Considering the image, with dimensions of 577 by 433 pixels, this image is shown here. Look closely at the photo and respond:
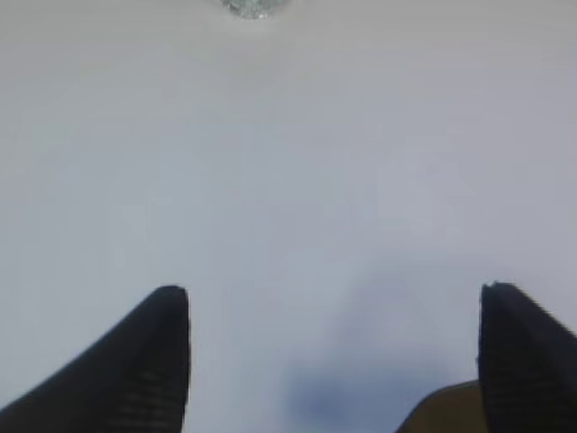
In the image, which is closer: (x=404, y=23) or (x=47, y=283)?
(x=47, y=283)

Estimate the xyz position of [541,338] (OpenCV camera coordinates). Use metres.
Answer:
(0.038, 0.018, 0.095)

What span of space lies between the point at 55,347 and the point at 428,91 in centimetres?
32.6

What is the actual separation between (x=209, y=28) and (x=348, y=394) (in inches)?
11.77

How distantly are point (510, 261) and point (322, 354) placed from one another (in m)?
0.15

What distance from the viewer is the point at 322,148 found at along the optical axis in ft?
1.51

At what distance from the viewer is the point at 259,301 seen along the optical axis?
401mm

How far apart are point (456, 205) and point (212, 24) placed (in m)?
0.24

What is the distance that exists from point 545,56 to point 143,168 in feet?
1.17

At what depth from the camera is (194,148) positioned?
44.6 cm

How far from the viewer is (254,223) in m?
0.42

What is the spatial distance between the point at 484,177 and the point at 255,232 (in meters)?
0.18

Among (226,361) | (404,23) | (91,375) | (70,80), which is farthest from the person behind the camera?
(404,23)

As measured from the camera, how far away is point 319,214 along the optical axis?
43.4cm

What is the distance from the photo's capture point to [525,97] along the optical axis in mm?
507

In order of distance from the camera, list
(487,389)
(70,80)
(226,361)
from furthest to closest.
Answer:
(70,80) > (226,361) > (487,389)

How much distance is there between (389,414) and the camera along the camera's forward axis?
1.245ft

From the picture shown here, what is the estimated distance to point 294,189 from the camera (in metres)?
0.44

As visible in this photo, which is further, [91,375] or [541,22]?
[541,22]

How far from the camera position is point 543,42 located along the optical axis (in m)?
0.54

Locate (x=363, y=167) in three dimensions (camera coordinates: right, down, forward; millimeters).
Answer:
(55, -36, 456)

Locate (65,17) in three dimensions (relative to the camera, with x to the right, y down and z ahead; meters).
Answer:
(-0.172, -0.154, 0.486)

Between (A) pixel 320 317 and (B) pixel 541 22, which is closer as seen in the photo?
(A) pixel 320 317
